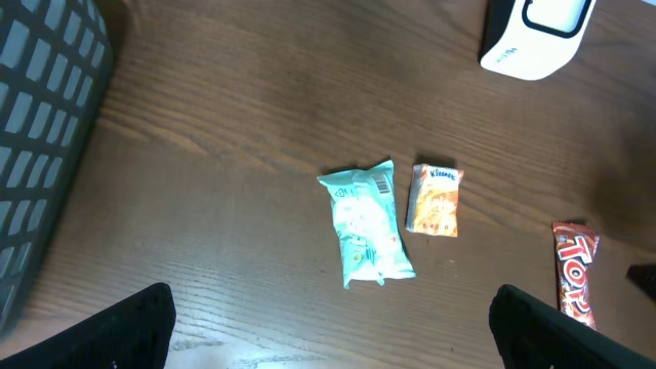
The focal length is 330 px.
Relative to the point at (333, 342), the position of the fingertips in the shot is higher.
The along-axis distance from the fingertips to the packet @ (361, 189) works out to 22.9 cm.
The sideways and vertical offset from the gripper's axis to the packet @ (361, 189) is 3.1 cm to the right and 7.9 cm down.
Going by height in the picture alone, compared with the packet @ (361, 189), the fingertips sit lower.
